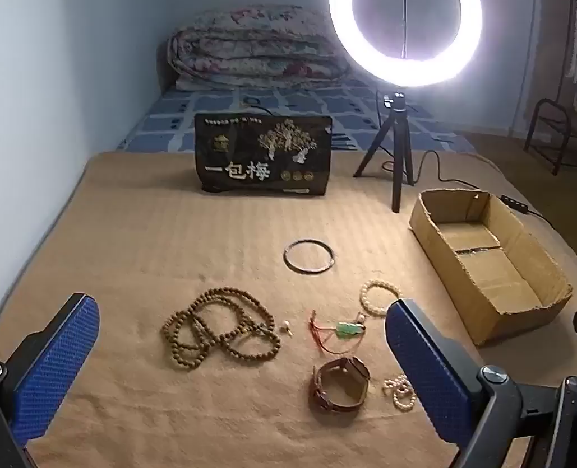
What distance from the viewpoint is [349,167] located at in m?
0.72

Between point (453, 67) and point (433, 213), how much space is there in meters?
0.25

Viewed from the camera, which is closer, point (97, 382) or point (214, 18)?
point (97, 382)

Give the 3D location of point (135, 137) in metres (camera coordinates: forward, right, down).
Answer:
(0.841, -0.410, -0.259)

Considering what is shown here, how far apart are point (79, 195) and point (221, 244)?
1.031 feet

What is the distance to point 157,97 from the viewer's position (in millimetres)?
1134

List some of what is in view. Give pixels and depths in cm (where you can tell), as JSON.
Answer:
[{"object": "brown watch", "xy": [340, 385], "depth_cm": 33.5}, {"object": "brown bead necklace", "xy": [218, 333]}, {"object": "lit ring light", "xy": [404, 9]}, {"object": "folded quilt", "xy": [255, 49], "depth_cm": 115.0}, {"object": "dark bangle", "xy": [308, 256]}, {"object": "open cardboard box", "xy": [489, 261], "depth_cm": 48.9}]

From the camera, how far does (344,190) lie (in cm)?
64.4

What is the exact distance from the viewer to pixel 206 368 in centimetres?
33.9

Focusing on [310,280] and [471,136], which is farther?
[471,136]

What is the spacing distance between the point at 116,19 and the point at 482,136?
2185 millimetres

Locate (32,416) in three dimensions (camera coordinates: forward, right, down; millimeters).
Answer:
(60, -61, 49)

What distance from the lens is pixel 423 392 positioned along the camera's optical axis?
0.09 m

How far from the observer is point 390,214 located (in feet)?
1.94

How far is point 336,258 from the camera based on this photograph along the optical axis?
0.49m

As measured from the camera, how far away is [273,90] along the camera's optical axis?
1229 mm

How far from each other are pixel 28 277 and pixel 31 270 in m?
0.01

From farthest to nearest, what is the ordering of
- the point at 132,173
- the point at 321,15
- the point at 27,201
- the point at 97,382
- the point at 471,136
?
the point at 471,136
the point at 321,15
the point at 132,173
the point at 27,201
the point at 97,382
